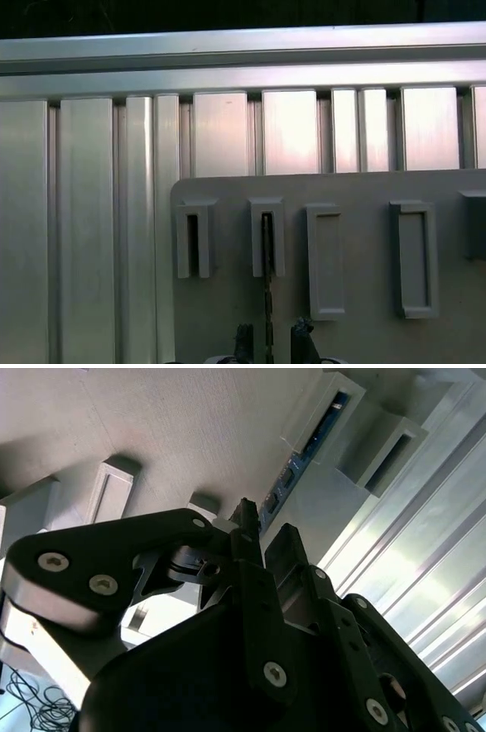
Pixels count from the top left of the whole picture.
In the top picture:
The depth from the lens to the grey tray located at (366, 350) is 18 centimetres.
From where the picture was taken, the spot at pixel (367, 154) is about 19 centimetres away.
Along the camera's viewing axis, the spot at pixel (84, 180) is 19 centimetres out.
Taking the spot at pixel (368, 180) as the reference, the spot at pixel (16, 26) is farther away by 81 centimetres.
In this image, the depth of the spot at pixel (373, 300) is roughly 18 centimetres.
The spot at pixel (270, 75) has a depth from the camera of 19 centimetres.
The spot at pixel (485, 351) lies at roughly 18 centimetres from the camera.
